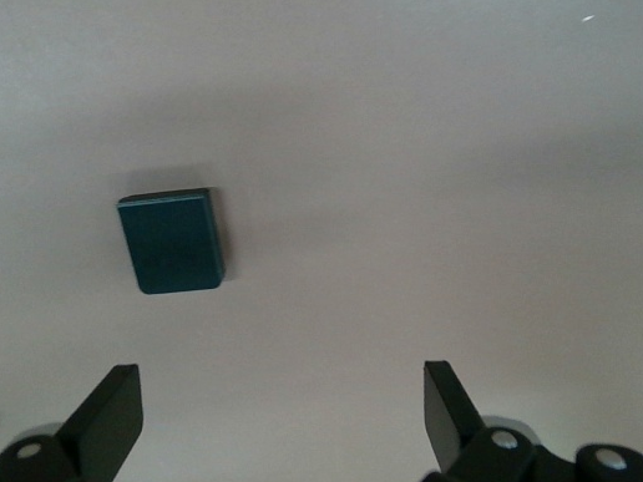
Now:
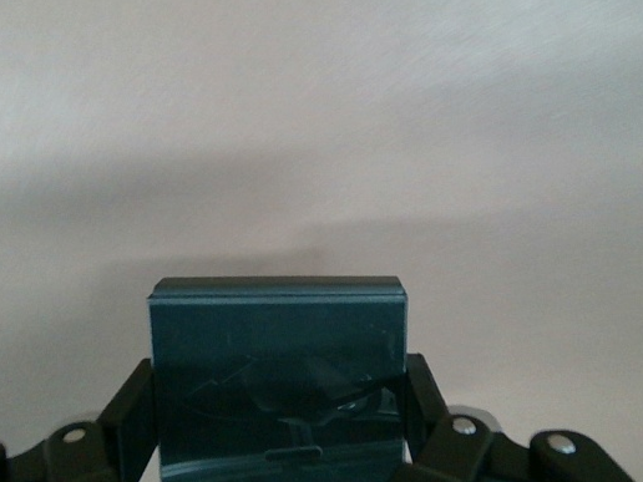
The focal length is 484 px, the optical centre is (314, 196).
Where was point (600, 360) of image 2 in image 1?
[416, 212]
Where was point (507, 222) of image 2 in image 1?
[353, 128]
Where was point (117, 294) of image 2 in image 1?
[130, 171]
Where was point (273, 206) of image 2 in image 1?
[215, 119]
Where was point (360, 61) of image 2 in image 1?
[259, 33]
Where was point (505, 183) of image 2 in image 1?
[350, 105]
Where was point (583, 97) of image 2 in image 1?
[395, 52]
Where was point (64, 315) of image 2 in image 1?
[102, 183]
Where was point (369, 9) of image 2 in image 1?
[262, 2]
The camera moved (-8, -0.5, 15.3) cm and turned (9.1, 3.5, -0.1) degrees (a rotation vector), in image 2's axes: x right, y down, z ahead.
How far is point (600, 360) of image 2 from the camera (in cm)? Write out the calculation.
Same point in image 1: (416, 212)
Lens distortion: small
Corrected for the turn = (416, 212) rotated by (-9.1, -3.5, 0.1) degrees = (387, 290)
Parallax in x = 387 - 600 = -213 px
Pixels from centre = 387 - 314 = 73 px
Depth = (focal length * move right - pixels from centre * move ahead) / parallax = (484 * (-8) - 73 * 15.3) / (-213) = (-3872 - 1116.9) / (-213) = -4988.9 / (-213) = 23.4 cm
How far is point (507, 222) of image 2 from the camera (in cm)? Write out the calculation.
Same point in image 1: (353, 128)
Lens distortion: small
Corrected for the turn = (353, 128) rotated by (-9.1, -3.5, 0.1) degrees = (323, 205)
Parallax in x = 323 - 507 = -184 px
Pixels from centre = 323 - 314 = 9 px
Depth = (focal length * move right - pixels from centre * move ahead) / parallax = (484 * (-8) - 9 * 15.3) / (-184) = (-3872 - 137.7) / (-184) = -4009.7 / (-184) = 21.8 cm
